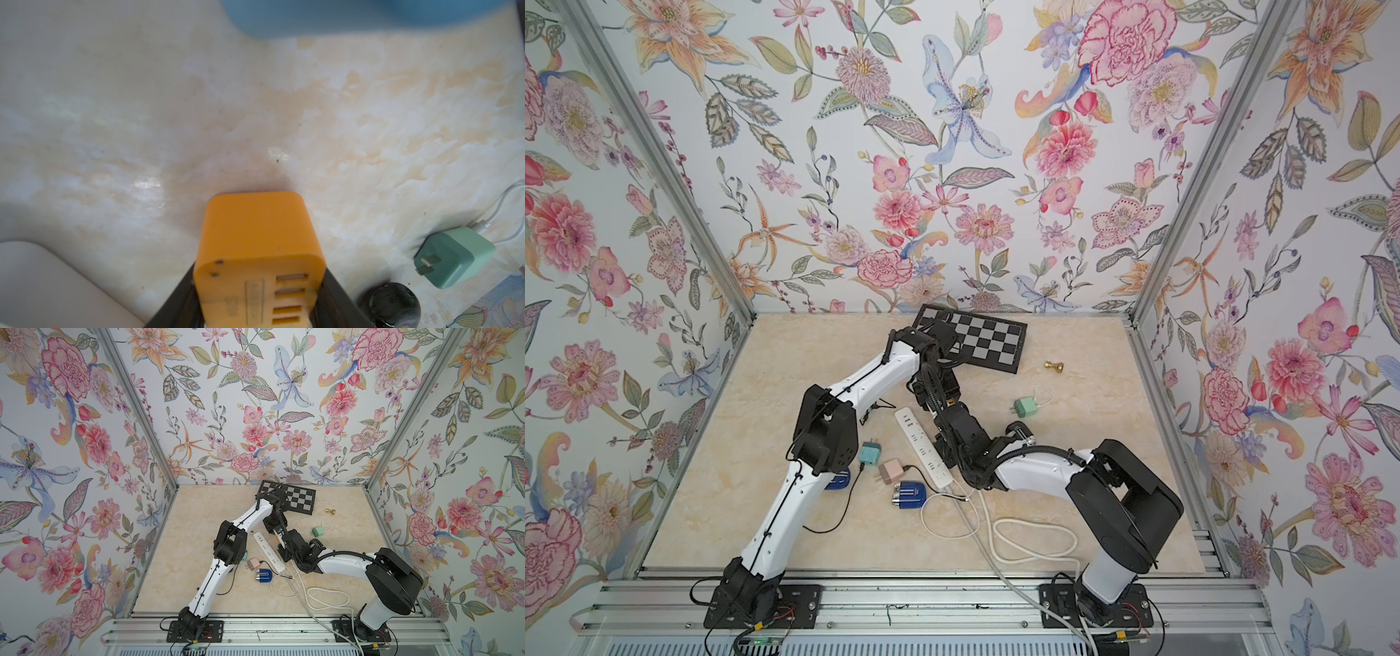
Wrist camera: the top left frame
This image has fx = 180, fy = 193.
### up/down in my cam frame to face the orange power strip seen at (x=256, y=241)
up

